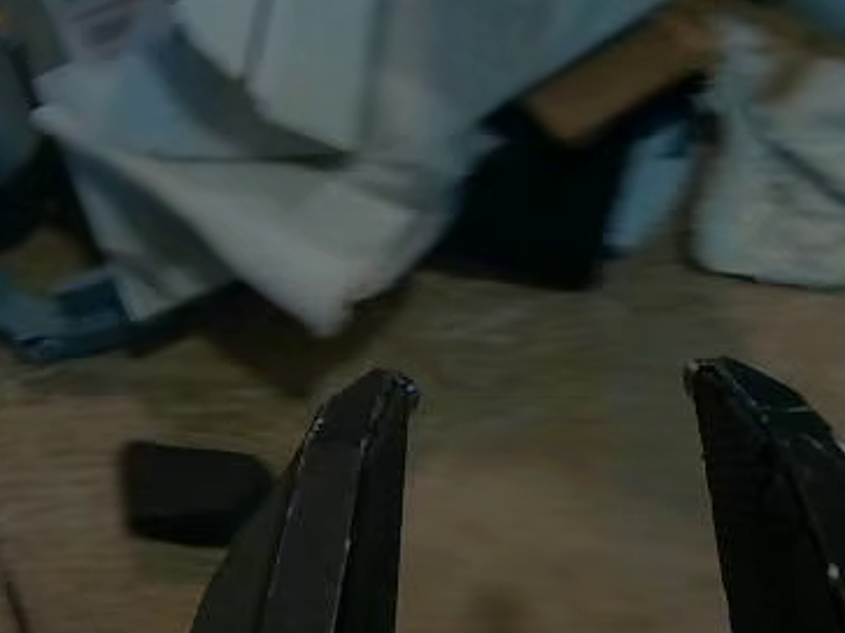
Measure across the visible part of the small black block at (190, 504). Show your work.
True size ≈ 2.1 cm
Edges: (186, 546), (198, 447)
Size in pixels = √((198 − 186)² + (546 − 447)²) = 100 px
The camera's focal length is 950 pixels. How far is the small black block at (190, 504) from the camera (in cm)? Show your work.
Distance from the camera = focal length × true size ÷ size in pixels = 950 × 2.1 ÷ 100 = 19.9 cm
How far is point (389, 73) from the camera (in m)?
0.236
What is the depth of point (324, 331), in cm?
20.4
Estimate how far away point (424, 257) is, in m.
0.253
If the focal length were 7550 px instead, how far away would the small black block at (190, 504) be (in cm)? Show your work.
Distance from the camera = focal length × true size ÷ size in pixels = 7550 × 2.1 ÷ 100 = 158.6 cm
